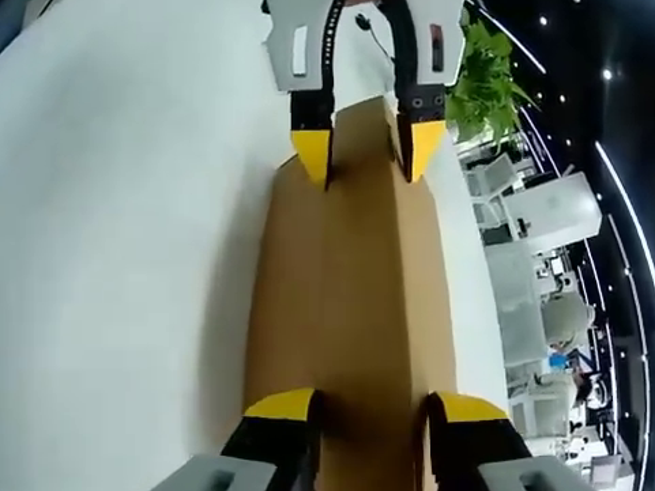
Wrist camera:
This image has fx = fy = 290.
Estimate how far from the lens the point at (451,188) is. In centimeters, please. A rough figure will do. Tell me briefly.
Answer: From the lens, the point at (451,188) is about 80 cm away.
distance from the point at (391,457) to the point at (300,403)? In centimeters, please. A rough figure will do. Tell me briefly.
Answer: Measured in 3D, the distance from the point at (391,457) to the point at (300,403) is 4 cm.
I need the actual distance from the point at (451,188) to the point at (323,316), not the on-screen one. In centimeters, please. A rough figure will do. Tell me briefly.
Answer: Taking depth into account, the point at (451,188) and the point at (323,316) are 79 cm apart.
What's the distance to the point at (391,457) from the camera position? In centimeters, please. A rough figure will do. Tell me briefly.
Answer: The z-distance from the camera to the point at (391,457) is 8 cm.
